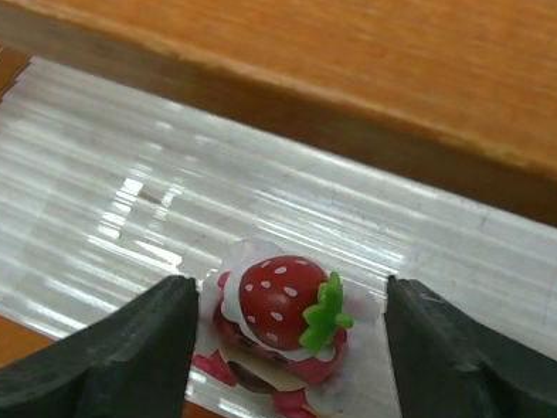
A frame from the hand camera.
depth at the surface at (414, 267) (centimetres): 20.1
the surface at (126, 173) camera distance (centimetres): 22.3
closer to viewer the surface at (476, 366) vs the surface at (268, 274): surface at (476, 366)
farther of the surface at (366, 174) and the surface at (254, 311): surface at (366, 174)
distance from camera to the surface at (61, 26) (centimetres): 5.0
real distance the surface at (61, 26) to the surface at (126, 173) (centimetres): 17.7
